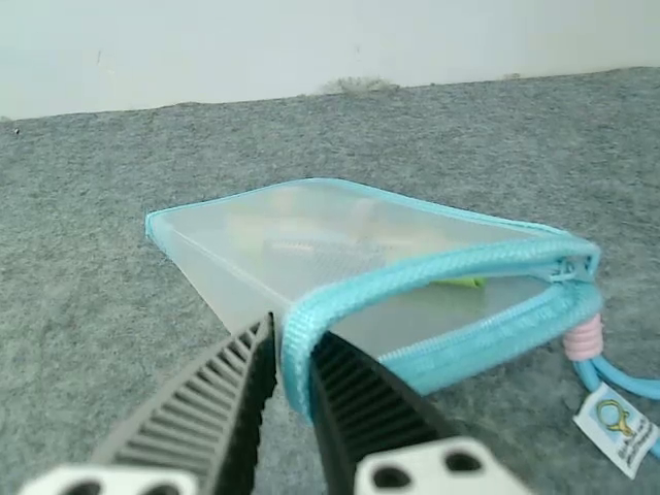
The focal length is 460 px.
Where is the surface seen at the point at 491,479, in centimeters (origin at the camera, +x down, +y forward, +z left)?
(3.5, 7.0, -2.4)

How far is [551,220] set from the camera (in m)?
0.295

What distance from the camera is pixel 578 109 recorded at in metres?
0.386

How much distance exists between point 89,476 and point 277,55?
0.399 meters

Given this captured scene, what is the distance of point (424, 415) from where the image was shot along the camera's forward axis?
3.46 inches

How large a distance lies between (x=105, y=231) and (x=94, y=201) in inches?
1.53

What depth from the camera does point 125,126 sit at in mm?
416

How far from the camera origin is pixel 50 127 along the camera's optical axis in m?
0.424

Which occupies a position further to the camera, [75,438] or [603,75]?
[603,75]

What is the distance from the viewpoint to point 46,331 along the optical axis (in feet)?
0.836

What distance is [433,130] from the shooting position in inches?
14.90

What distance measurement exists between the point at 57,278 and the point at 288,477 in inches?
7.46

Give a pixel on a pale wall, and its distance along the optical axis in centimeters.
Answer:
(309,42), 40.8 centimeters

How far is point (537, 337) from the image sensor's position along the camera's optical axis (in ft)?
0.478

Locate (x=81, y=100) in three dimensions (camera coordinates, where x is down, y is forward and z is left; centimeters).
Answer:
(-13.6, 43.1, 22.7)

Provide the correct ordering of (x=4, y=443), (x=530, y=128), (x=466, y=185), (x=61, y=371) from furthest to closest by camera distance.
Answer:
1. (x=530, y=128)
2. (x=466, y=185)
3. (x=61, y=371)
4. (x=4, y=443)

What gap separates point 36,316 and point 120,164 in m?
0.151

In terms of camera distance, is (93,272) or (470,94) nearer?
(93,272)
